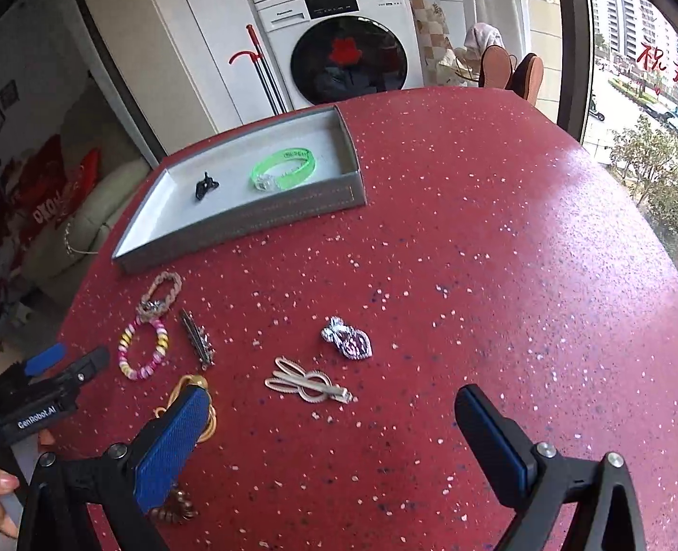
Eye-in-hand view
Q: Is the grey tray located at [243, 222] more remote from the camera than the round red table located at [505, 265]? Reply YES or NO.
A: YES
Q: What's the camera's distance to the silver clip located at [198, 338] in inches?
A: 8.0 inches
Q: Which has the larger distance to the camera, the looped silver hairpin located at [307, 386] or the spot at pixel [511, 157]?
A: the spot at pixel [511, 157]
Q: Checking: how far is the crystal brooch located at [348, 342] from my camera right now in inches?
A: 6.9 inches
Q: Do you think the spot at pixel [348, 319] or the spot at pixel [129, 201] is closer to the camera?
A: the spot at pixel [348, 319]
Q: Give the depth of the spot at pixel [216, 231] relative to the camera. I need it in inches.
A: 10.4 inches
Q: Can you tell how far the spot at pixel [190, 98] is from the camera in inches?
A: 33.9 inches
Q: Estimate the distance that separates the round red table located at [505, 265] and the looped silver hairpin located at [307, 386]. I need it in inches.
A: 6.4 inches
